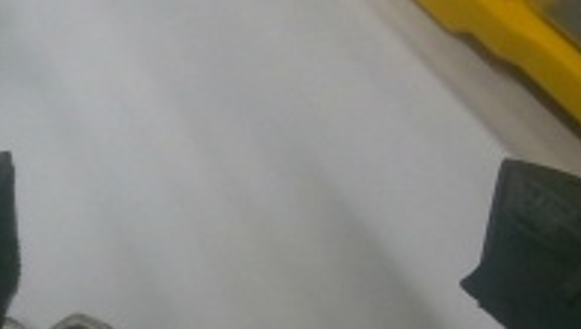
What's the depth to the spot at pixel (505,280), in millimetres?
94 millimetres

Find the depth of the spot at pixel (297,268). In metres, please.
0.214 metres

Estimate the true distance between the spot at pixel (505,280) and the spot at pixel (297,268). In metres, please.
0.124 metres

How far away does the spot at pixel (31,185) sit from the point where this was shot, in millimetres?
209 millimetres

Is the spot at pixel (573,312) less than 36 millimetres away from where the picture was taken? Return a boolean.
False

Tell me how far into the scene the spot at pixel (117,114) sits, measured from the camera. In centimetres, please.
23.3 centimetres

